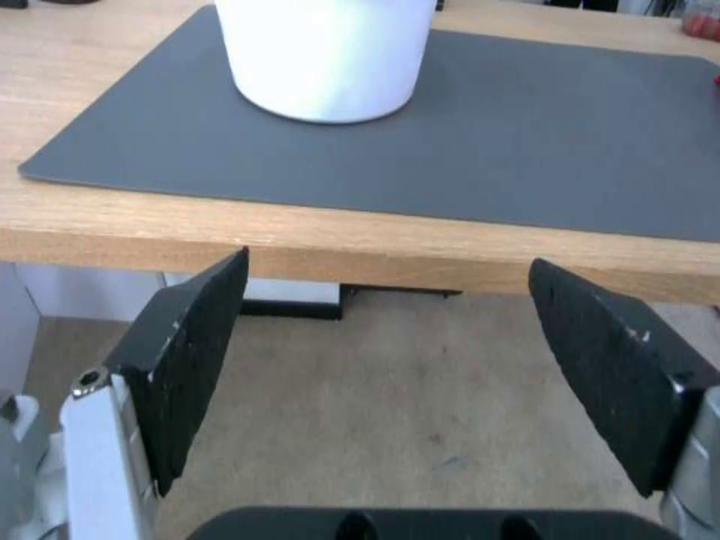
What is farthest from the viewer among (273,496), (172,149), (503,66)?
(273,496)

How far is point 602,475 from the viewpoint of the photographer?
100.3 centimetres

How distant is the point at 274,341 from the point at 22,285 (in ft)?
2.642

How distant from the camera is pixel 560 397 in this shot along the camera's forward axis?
1.142 meters

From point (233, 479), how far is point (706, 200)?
38.68 inches

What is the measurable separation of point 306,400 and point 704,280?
0.960 meters

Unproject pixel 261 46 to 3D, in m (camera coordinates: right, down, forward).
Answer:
(-0.078, -0.134, 0.290)

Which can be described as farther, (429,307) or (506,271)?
(429,307)

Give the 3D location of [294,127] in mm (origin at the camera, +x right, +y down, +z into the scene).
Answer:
(-57, -95, 322)

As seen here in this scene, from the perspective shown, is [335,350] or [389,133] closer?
[389,133]

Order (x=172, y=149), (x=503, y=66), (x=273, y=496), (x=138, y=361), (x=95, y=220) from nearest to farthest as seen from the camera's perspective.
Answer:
(x=138, y=361) → (x=95, y=220) → (x=172, y=149) → (x=503, y=66) → (x=273, y=496)

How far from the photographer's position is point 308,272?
240mm

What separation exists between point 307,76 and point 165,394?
0.834 feet

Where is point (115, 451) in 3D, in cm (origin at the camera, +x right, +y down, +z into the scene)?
(-4.4, 2.4, 6.5)

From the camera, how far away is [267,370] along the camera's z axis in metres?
1.128

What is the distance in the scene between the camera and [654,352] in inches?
3.12

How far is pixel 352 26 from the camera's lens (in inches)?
10.77

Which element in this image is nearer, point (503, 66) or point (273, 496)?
point (503, 66)

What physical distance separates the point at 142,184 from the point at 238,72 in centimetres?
12.6

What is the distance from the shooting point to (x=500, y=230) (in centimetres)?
25.8

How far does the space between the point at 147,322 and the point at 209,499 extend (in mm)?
961

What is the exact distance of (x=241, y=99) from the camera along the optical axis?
348 millimetres

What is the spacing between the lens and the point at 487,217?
265 millimetres
